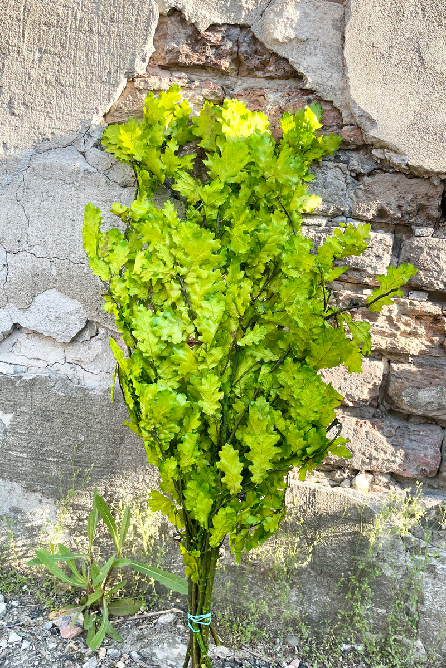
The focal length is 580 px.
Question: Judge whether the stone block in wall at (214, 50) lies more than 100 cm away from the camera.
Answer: No

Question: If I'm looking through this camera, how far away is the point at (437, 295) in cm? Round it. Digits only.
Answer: 78

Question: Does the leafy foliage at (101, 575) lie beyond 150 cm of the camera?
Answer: No

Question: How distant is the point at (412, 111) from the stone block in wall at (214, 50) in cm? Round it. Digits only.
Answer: 27

